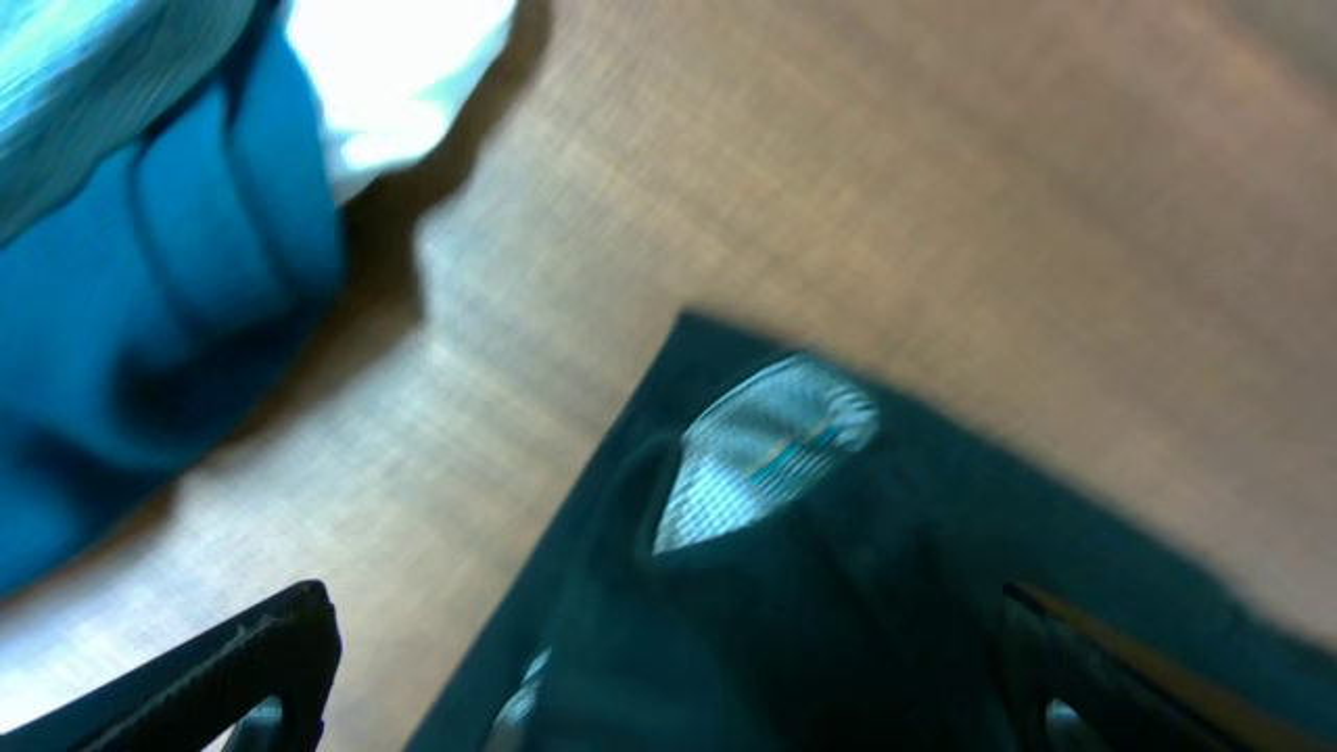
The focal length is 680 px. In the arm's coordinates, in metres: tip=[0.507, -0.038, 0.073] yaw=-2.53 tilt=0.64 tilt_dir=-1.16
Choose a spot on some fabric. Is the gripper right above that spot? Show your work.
Fabric: at (105, 59)
Going straight down, the gripper lands at: (619, 561)
Offset right in the image ≈ -0.108 m
Offset up in the image ≈ 0.102 m
Image right, in the arm's axes = (cos(yaw), sin(yaw)) = (cos(-2.53), sin(-2.53)) = (-0.819, -0.574)
Image up, in the arm's axes = (-sin(yaw), cos(yaw)) = (0.574, -0.819)
Move = offset right · image right + offset up · image up = -0.108 · (-0.819, -0.574) + 0.102 · (0.574, -0.819) = (0.147, -0.022) m
Target = tip + move = (0.507, -0.038) + (0.147, -0.022) = (0.654, -0.060) m
Length of the move = √(0.147² + (-0.022)²) = 0.149 m
Lined up (within 0.02 m)? 0.149 ≥ 0.02, so no
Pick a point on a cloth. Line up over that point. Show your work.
Cloth: at (828, 625)
Going straight down, the gripper lands at: (619, 561)
Offset right in the image ≈ 0.057 m
Offset up in the image ≈ -0.017 m
Image right, in the arm's axes = (cos(yaw), sin(yaw)) = (cos(-2.53), sin(-2.53)) = (-0.819, -0.574)
Image up, in the arm's axes = (-sin(yaw), cos(yaw)) = (0.574, -0.819)
Move = offset right · image right + offset up · image up = 0.057 · (-0.819, -0.574) + (-0.017) · (0.574, -0.819) = (-0.056, -0.019) m
Target = tip + move = (0.507, -0.038) + (-0.056, -0.019) = (0.451, -0.057) m
Length of the move = √((-0.056)² + (-0.019)²) = 0.059 m
Already lined up (within 0.02 m)? 0.059 ≥ 0.02, so no
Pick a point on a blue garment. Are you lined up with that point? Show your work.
Blue garment: at (170, 280)
Going straight down, the gripper lands at: (619, 561)
Offset right in the image ≈ -0.091 m
Offset up in the image ≈ 0.057 m
Image right, in the arm's axes = (cos(yaw), sin(yaw)) = (cos(-2.53), sin(-2.53)) = (-0.819, -0.574)
Image up, in the arm's axes = (-sin(yaw), cos(yaw)) = (0.574, -0.819)
Move = offset right · image right + offset up · image up = -0.091 · (-0.819, -0.574) + 0.057 · (0.574, -0.819) = (0.107, 0.006) m
Target = tip + move = (0.507, -0.038) + (0.107, 0.006) = (0.614, -0.032) m
Length of the move = √(0.107² + 0.006²) = 0.107 m
Lined up (within 0.02 m)? 0.107 ≥ 0.02, so no
